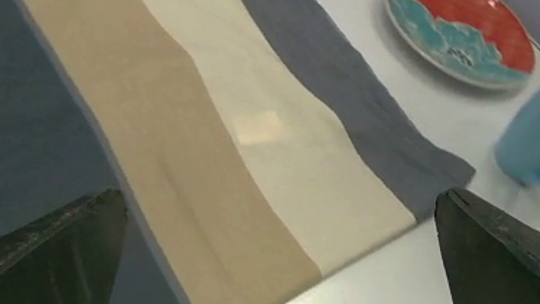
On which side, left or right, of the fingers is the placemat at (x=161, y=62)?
Left
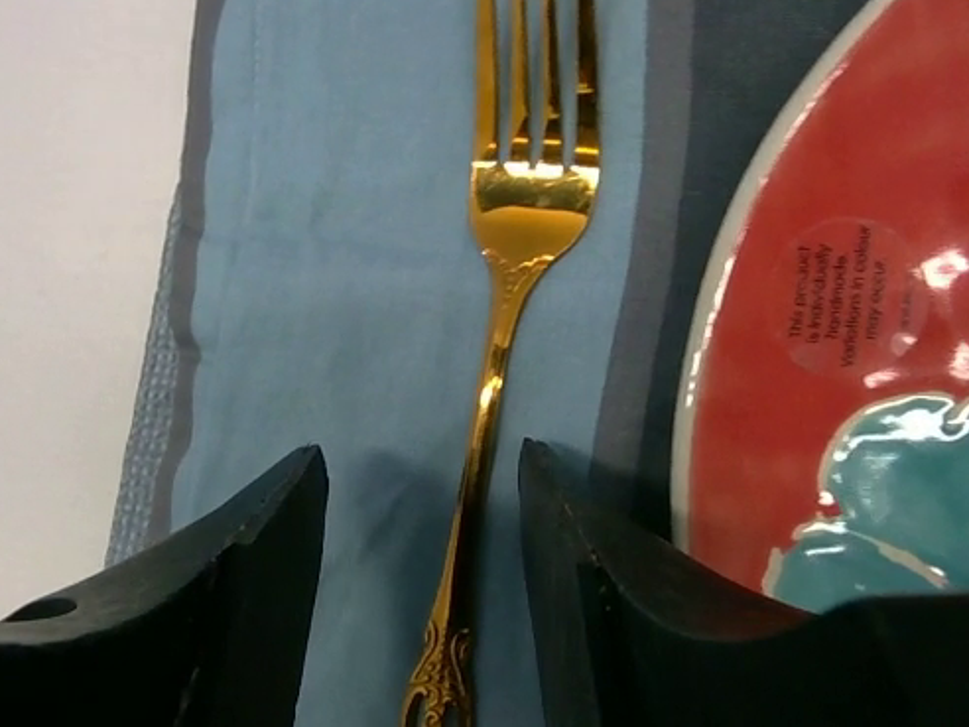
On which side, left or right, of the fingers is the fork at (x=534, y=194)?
Right
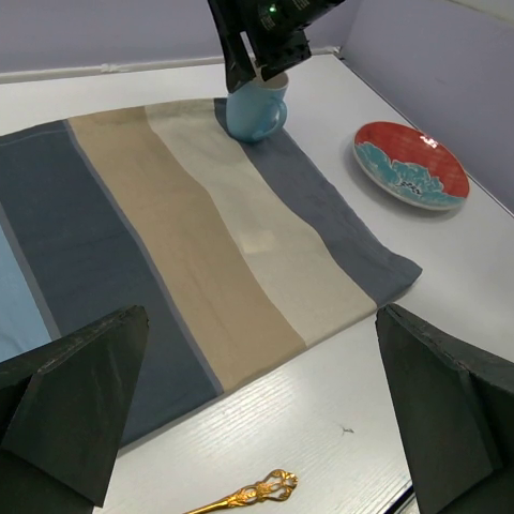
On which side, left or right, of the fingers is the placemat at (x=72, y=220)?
Left
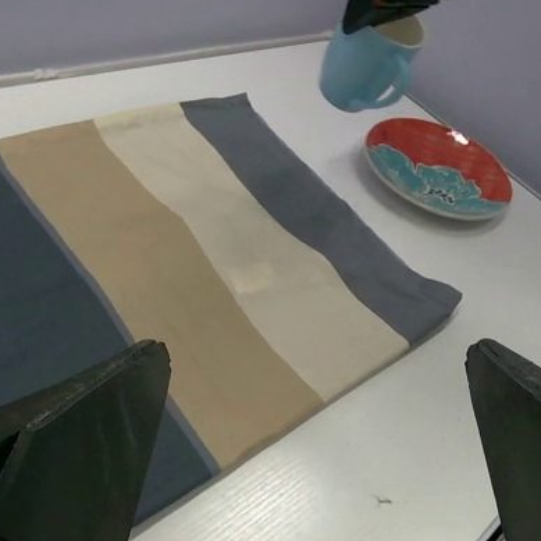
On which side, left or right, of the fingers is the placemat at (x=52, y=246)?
Left
